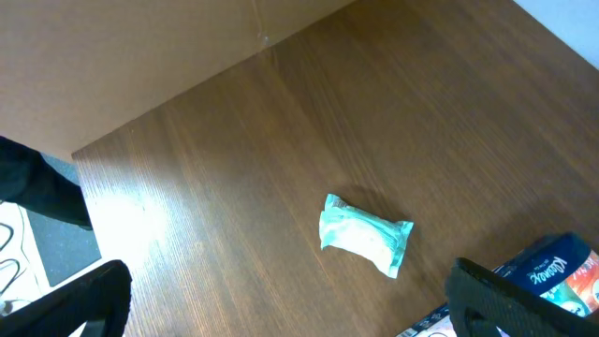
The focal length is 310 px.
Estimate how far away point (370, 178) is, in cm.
45.0
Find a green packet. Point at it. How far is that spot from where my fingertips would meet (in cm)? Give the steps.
Where the fingertips would meet: at (297, 276), depth ~ 9.5 cm
Green packet: at (354, 230), depth ~ 38.9 cm
Ahead = object depth - fingertip depth = 38.9 - 9.5 = 29.4 cm
Right of the fingertips ~ 7.0 cm
Down from the fingertips ~ 4.5 cm
Total distance = sqrt(ahead**2 + right**2 + down**2) = sqrt(29.4**2 + 7.0**2 + 4.5**2) = 30.6 cm
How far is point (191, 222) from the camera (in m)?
0.46
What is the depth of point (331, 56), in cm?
53.2
